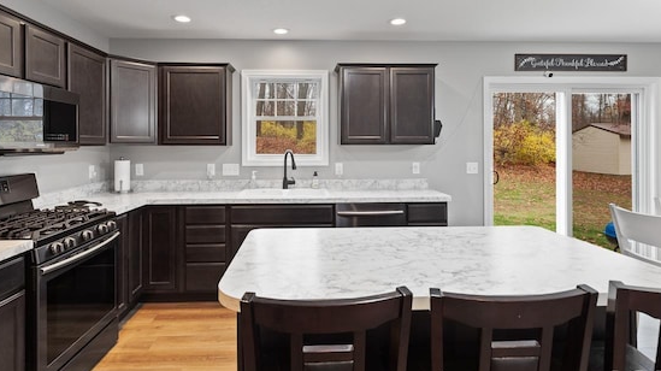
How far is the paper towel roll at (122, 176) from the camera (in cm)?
364.6
